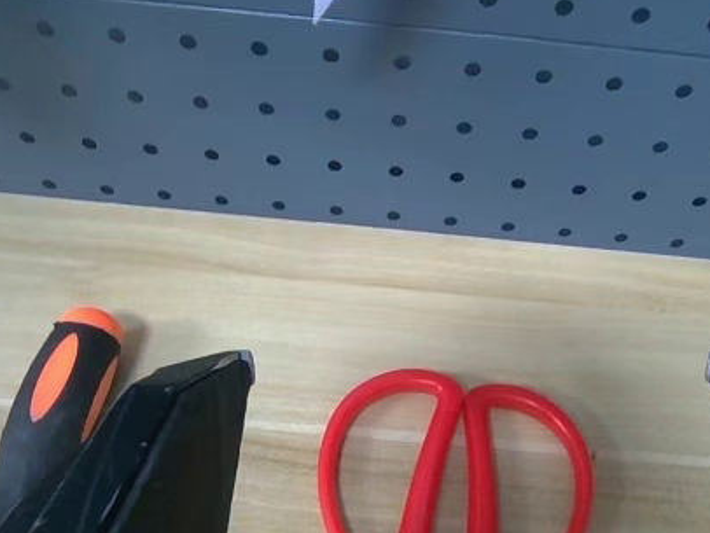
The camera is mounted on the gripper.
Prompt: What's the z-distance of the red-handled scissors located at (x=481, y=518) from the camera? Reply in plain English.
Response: 7.9 in, roughly.

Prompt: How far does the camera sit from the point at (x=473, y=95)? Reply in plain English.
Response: 9.5 in.

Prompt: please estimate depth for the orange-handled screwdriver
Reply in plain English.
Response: Its depth is about 8.4 in.

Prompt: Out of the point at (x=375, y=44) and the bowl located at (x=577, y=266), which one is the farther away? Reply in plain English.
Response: This photo doesn't show any bowl.

